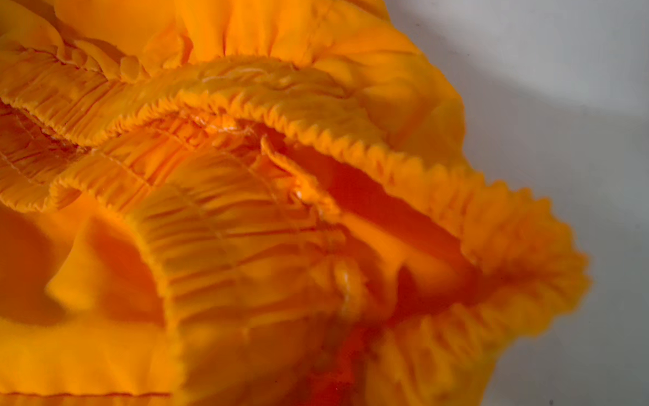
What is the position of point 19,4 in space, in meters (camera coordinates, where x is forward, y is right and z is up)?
(0.183, -0.166, 0.101)

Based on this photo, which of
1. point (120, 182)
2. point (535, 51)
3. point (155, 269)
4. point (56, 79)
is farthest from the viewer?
point (535, 51)

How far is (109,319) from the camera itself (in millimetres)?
132

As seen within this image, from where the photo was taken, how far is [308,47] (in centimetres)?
12.9

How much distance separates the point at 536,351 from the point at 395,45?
0.441 feet

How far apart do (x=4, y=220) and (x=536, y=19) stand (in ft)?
0.914

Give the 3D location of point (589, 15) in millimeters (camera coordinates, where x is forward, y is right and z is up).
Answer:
(188, 135, 90)

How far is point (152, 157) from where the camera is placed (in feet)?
0.418

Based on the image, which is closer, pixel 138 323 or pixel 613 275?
pixel 138 323

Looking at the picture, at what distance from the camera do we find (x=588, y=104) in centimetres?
18.1

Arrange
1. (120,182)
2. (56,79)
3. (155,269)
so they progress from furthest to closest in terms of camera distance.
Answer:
1. (56,79)
2. (120,182)
3. (155,269)

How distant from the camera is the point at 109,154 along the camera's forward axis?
13.0 centimetres

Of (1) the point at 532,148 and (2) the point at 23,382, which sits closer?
(2) the point at 23,382

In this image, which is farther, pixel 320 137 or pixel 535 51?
pixel 535 51

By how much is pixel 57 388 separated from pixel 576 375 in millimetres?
197

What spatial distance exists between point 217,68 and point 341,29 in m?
0.047

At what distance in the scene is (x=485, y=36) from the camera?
0.192 metres

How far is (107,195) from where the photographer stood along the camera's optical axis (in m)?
0.121

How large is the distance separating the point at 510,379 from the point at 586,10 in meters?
0.171

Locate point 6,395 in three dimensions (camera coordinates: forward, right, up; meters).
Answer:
(0.126, -0.106, -0.059)

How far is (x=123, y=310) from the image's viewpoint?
134 mm

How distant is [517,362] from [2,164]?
243 millimetres

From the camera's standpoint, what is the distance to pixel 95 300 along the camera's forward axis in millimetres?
134
